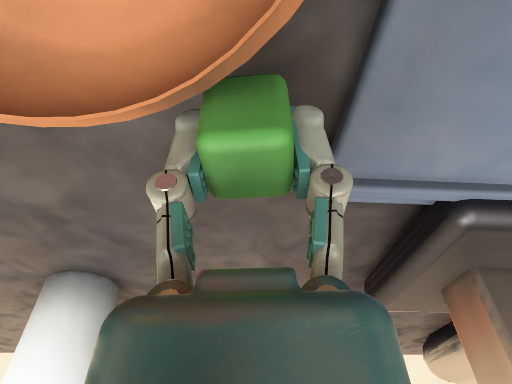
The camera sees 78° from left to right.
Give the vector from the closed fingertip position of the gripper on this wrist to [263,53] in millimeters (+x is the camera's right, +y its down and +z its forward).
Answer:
(6, -41, 19)

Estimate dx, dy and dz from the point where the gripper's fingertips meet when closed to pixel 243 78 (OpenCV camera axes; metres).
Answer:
(-0.002, -0.019, -0.014)

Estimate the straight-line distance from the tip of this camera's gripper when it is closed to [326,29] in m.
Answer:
0.058

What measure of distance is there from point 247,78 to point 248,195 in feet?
0.127

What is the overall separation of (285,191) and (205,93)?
1.63 inches

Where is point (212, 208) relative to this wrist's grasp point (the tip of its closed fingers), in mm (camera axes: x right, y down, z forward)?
(-29, 31, 105)

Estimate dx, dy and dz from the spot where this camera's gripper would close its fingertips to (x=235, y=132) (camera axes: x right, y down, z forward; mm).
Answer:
(-3, 2, -30)

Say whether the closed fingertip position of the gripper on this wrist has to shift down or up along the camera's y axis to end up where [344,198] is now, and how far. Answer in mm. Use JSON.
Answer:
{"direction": "down", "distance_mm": 21}

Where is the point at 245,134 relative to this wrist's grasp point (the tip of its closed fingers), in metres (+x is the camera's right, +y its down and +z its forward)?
(-0.001, 0.003, -0.031)

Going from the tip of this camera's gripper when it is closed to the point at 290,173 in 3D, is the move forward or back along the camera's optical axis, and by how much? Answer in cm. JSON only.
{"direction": "back", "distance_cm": 1.9}

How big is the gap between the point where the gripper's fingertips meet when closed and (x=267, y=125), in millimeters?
31

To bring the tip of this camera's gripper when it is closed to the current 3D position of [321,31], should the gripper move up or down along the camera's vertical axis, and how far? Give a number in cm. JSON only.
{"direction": "up", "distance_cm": 4.7}

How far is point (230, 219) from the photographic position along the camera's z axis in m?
0.235

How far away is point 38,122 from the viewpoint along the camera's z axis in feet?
0.348

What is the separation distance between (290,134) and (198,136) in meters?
0.026

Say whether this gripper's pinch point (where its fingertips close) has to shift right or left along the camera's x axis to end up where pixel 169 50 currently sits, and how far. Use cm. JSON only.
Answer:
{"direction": "left", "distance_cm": 3.0}

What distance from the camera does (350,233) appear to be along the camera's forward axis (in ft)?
0.827

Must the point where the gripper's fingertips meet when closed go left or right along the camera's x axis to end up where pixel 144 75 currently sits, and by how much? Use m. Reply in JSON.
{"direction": "left", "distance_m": 0.039}

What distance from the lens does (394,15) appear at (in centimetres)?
11.5

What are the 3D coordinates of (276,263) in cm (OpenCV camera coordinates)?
(1.9, 6.6, 29.1)
